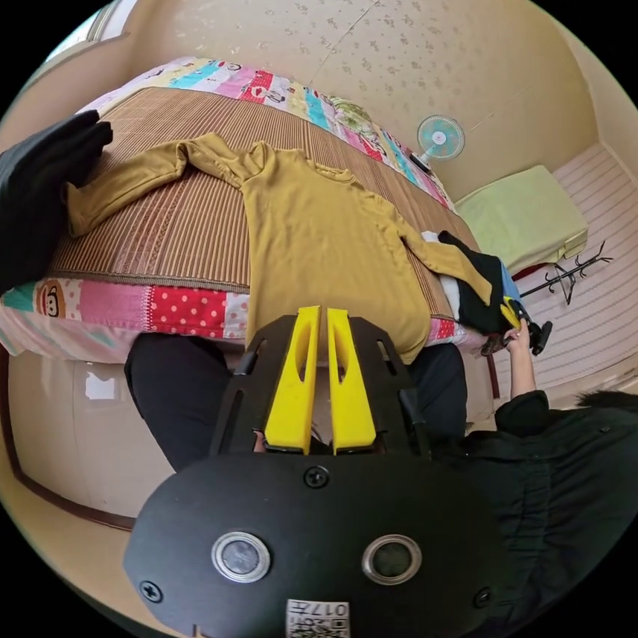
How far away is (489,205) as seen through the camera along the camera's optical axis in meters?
1.537

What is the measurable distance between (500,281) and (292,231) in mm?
812

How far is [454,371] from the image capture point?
19.87 inches

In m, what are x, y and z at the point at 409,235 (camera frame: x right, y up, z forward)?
(0.274, 0.253, 0.576)

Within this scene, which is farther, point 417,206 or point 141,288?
point 417,206

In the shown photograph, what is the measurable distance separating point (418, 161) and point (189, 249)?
5.443 ft

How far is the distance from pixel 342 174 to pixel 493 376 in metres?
2.741

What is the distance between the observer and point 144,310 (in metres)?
0.216

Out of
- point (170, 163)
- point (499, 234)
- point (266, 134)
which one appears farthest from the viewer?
point (499, 234)

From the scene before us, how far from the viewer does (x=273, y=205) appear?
0.347 meters

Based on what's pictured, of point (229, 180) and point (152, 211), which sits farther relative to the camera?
point (229, 180)

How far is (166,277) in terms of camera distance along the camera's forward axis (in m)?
0.230

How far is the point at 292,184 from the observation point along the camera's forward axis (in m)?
0.399

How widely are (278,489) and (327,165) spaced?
715 millimetres

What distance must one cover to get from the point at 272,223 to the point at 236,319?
0.172 meters

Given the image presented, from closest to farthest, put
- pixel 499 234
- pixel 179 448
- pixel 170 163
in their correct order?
pixel 179 448 < pixel 170 163 < pixel 499 234

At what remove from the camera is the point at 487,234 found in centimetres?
158.3

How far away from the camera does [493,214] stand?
150.5cm

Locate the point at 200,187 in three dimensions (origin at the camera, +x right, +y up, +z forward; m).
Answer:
(-0.217, 0.236, 0.301)

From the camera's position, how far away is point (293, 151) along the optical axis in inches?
17.14

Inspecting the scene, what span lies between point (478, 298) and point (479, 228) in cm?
174.1

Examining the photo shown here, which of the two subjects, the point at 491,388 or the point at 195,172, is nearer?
the point at 195,172

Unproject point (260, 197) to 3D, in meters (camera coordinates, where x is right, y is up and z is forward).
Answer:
(-0.107, 0.217, 0.334)
